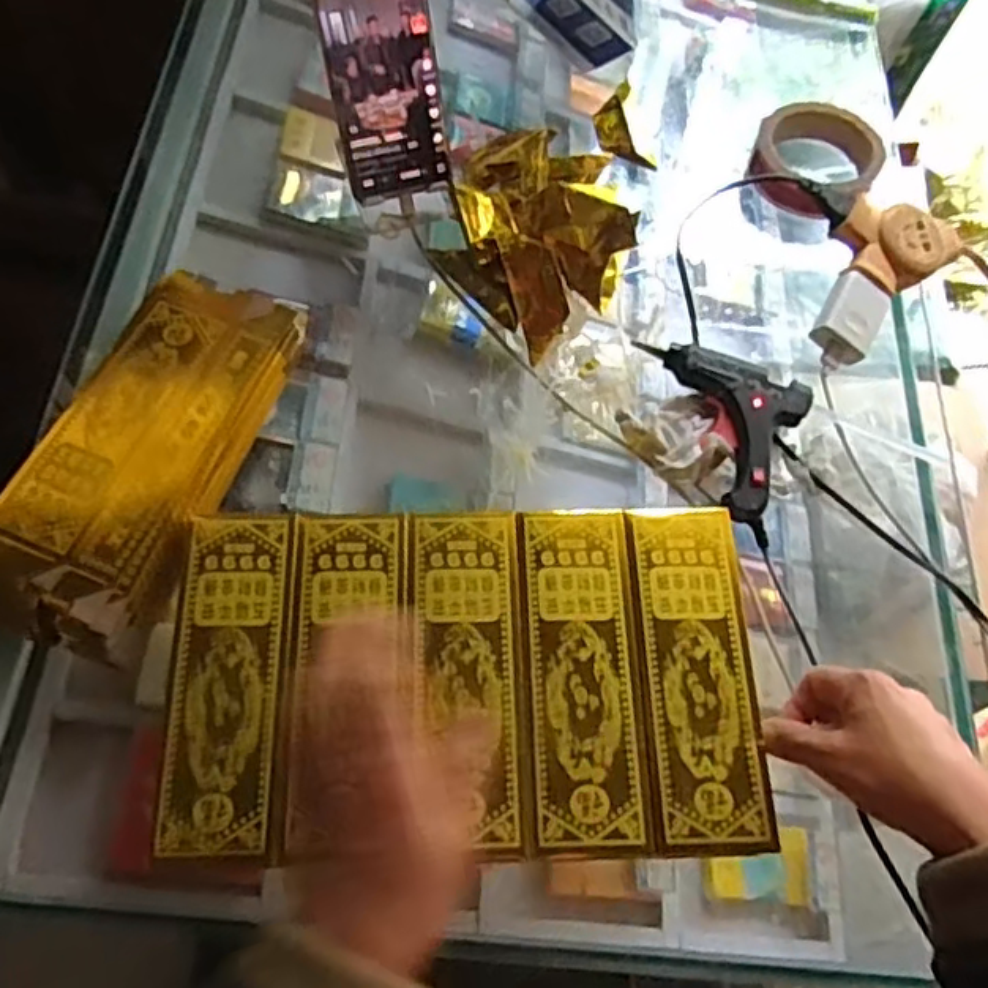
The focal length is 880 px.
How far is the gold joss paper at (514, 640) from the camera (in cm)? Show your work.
Endpoints: (165, 694), (757, 687)
True size ≈ 32.9 cm
Size in the image = √((757 - 165)² + (694 - 687)²) = 592 px
Depth = focal length · true size / size in the image = 880 · 32.9 / 592 = 48.9 cm
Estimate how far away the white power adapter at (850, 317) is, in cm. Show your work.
Endpoints: (871, 280), (828, 362)
True size ≈ 6.6 cm
Size in the image = √((871 - 828)² + (362 - 280)²) = 93 px
Depth = focal length · true size / size in the image = 880 · 6.6 / 93 = 62.5 cm
